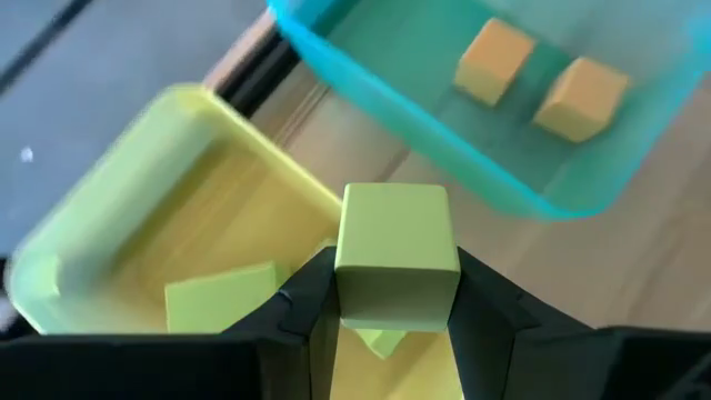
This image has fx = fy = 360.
Pretend the robot grabs the yellow bin @ 193,205 and brings it to the light green block @ 396,251. Does the gripper carry it left or right in the frame?
=> Right.
Left or right: which way does the yellow bin @ 193,205 travel to reach the teal bin @ 381,46 in this shot?
=> Right.
Is the light green block @ 396,251 farther from the camera or closer to it than the teal bin @ 381,46?
=> Closer.
Look at the light green block @ 396,251. Is the yellow bin @ 193,205 closer to the camera than that, or farther?
=> Farther.
Up or down in the image: which way must the teal bin @ 381,46 move to reach the light green block @ 396,251?
=> Down.
